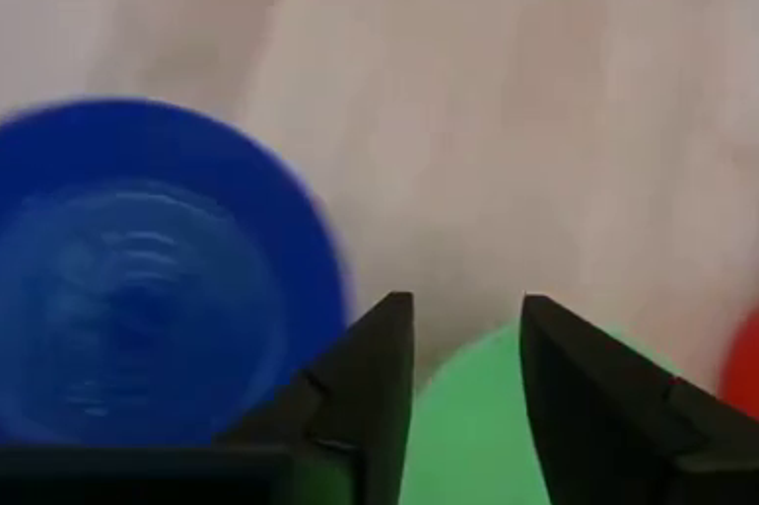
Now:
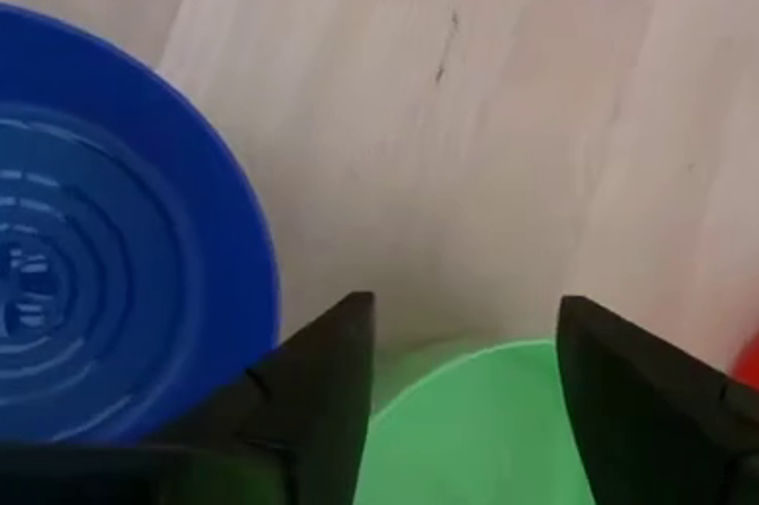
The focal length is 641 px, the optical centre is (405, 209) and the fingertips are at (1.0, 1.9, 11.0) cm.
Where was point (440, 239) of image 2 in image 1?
[462, 256]
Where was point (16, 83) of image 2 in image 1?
[144, 157]
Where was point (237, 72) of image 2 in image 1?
[293, 128]
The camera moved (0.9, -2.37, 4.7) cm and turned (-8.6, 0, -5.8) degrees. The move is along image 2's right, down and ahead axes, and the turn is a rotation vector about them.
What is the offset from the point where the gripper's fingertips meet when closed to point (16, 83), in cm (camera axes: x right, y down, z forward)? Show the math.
Same point in image 1: (144, 157)
Lens distortion: small
Corrected for the turn = (144, 157) rotated by (8.6, 0, 5.8) degrees = (149, 31)
Disparity in x = 149 - 16 = 133 px
Pixels from centre = 149 - 405 = -256 px
Depth = (focal length × move right - pixels from centre × move ahead) / disparity = (641 × 0.9 - (-256) × 4.7) / 133 = (576.9 - (-1203.2)) / 133 = 1780.1 / 133 = 13.4 cm
Right of the camera = (x - centre x) × depth / focal length = (16 - 405) × 13.4 / 641 = -8.1 cm
Down from the camera = (y - centre y) × depth / focal length = (83 - 209) × 13.4 / 641 = -2.6 cm
From the fingertips = (right, down, depth) - fingertips = (-8.1, -2.6, 13.4) - (1.0, 1.9, 11.0) = (-9.1, -4.5, 2.4) cm
Between the fingers? no
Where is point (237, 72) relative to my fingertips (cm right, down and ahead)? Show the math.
Same point in image 1: (293, 128)
Lens distortion: small
Corrected for the turn = (293, 128) rotated by (8.6, 0, 5.8) degrees = (303, 16)
Disparity in x = 303 - 237 = 66 px
Pixels from centre = 303 - 405 = -102 px
Depth = (focal length × move right - pixels from centre × move ahead) / disparity = (641 × 0.9 - (-102) × 4.7) / 66 = (576.9 - (-479.4)) / 66 = 1056.3 / 66 = 16.0 cm
Right of the camera = (x - centre x) × depth / focal length = (237 - 405) × 16.0 / 641 = -4.2 cm
Down from the camera = (y - centre y) × depth / focal length = (72 - 209) × 16.0 / 641 = -3.4 cm
From the fingertips = (right, down, depth) - fingertips = (-4.2, -3.4, 16.0) - (1.0, 1.9, 11.0) = (-5.2, -5.3, 5.0) cm
Between the fingers? no
